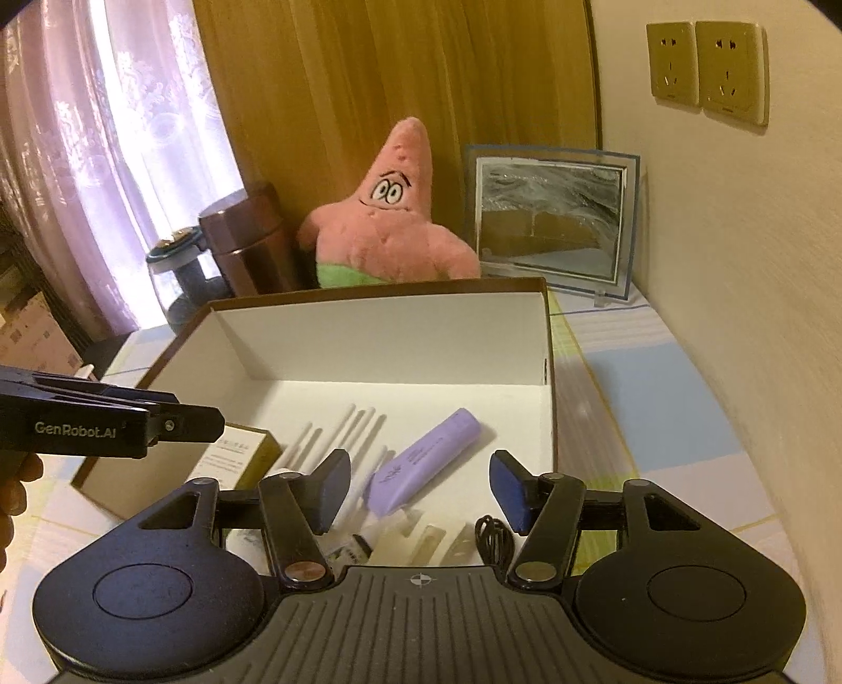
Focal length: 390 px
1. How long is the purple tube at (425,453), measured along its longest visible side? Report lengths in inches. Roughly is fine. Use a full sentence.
At its longest, the purple tube at (425,453) measures roughly 4 in.
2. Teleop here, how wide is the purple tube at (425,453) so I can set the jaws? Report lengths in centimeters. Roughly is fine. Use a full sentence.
The estimated width of the purple tube at (425,453) is 3 cm.
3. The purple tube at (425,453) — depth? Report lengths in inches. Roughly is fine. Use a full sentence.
Measured from the camera, the purple tube at (425,453) is 12 in away.
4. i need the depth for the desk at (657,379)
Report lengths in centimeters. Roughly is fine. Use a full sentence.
The desk at (657,379) appears at a camera distance of 34 cm.
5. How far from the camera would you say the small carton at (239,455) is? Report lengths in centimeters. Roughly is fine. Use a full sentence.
The small carton at (239,455) lies at roughly 31 cm from the camera.
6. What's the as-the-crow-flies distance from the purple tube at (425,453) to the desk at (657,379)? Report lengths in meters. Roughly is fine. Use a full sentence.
A string stretched from the purple tube at (425,453) to the desk at (657,379) would measure 0.24 m.
